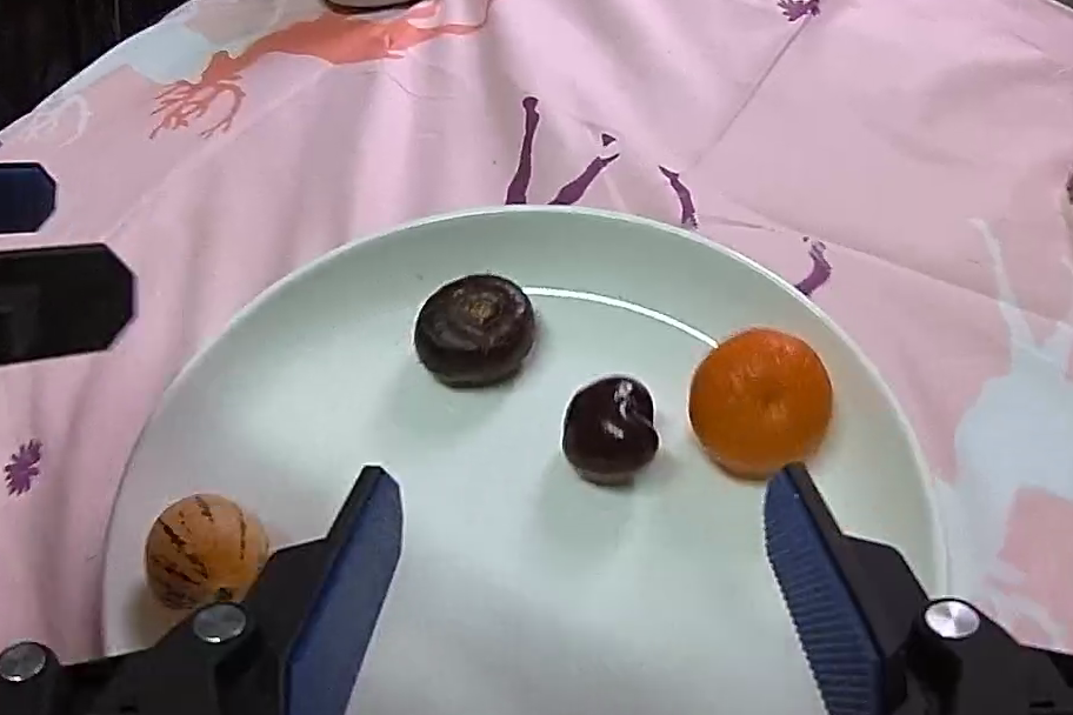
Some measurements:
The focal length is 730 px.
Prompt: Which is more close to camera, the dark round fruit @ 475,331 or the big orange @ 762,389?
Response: the big orange

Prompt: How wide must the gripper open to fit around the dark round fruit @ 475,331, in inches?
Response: 1.7 in

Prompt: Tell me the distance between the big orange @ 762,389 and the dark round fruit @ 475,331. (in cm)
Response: 9.9 cm

